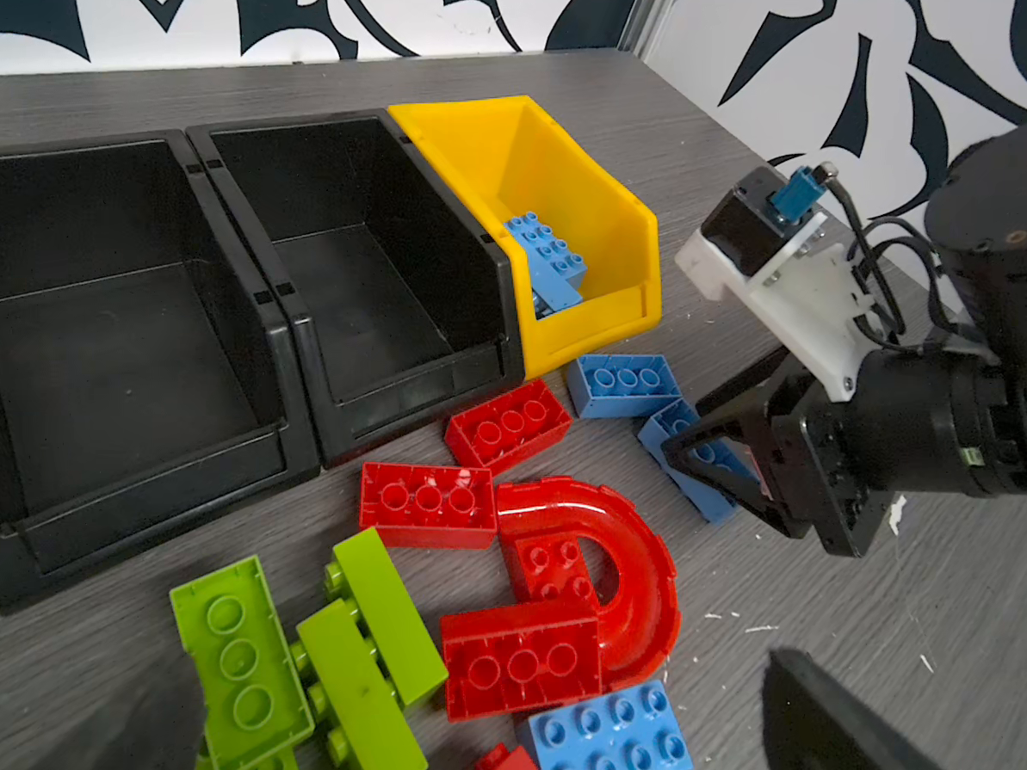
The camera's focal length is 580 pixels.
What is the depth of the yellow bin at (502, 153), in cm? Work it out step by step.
Actual size ≈ 19.3 cm
Edge pixels: (488, 100), (614, 341)
Size in the image = √((614 − 488)² + (341 − 100)²) = 272 px
Depth = focal length × actual size / size in the image = 580 × 19.3 / 272 = 41.2 cm
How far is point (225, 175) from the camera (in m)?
0.291
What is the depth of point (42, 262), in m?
0.308
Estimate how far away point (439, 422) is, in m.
0.332
